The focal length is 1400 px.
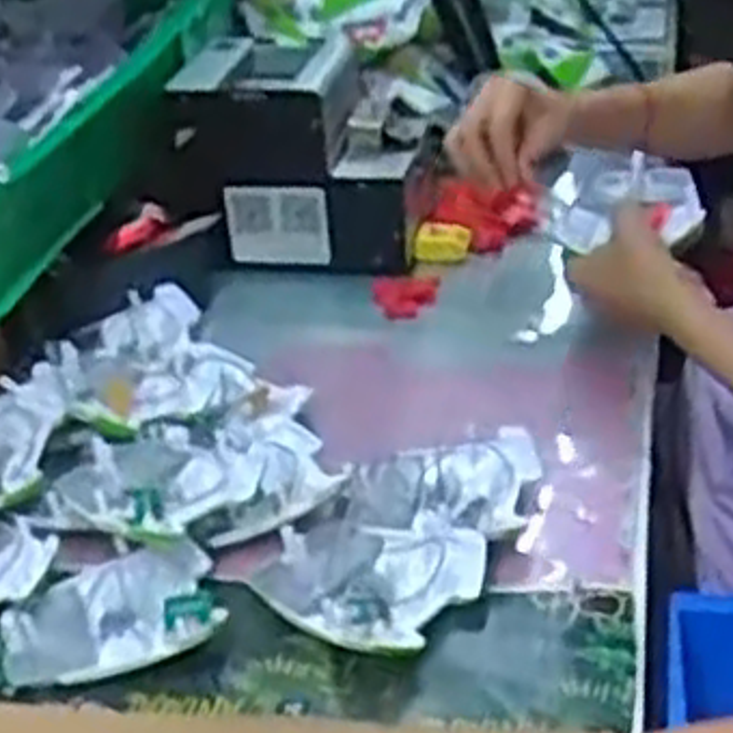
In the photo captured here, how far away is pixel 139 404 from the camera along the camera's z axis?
83.7 centimetres

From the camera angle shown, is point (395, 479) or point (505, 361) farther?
point (505, 361)

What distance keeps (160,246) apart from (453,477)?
0.30 m

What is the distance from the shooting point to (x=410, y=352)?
962mm

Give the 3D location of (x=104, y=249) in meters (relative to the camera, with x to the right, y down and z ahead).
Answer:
(-0.181, -0.081, 0.965)

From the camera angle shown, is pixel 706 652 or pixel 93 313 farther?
pixel 93 313

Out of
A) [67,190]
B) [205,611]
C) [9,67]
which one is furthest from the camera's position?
[9,67]

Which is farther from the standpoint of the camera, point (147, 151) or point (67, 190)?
point (147, 151)

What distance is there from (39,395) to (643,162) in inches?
17.79

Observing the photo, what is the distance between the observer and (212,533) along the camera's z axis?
750 millimetres

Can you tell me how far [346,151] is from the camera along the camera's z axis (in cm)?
101.0

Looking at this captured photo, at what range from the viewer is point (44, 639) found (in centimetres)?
68.6

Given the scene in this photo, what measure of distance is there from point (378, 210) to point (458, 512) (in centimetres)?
32.0

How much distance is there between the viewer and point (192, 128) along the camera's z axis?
1.00 m

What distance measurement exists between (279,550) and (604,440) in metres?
0.22

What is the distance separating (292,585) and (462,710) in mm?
122

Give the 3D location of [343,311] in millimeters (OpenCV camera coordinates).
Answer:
(-16, -39, 1007)

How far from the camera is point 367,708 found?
2.148 feet

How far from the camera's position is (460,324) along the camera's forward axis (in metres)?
0.99

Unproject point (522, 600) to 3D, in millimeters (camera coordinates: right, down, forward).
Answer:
(80, 120, 712)

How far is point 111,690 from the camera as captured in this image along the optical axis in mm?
666

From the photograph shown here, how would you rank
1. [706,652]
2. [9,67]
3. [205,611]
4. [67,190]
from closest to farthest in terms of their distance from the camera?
[205,611] < [706,652] < [67,190] < [9,67]

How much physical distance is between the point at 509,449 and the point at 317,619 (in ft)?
0.55
